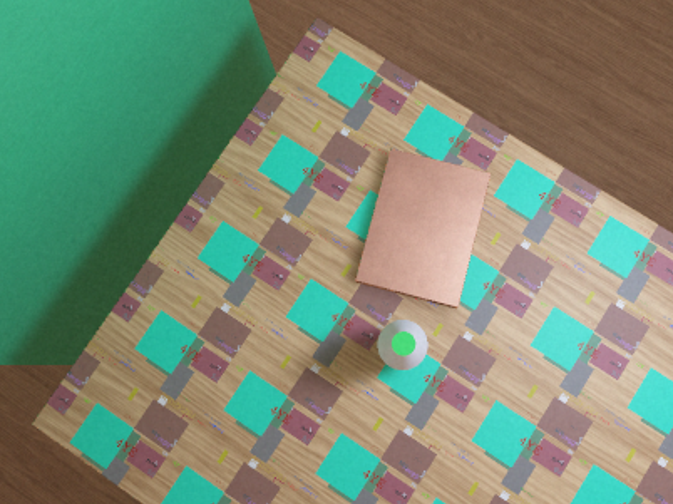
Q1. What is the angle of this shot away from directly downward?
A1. roughly 9 deg

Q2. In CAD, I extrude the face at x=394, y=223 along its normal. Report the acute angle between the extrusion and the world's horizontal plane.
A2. roughly 90 deg

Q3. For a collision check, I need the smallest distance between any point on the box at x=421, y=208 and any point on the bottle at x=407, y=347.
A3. roughly 4.4 cm

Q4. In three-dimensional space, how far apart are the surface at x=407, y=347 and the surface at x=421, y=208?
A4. roughly 27.9 cm

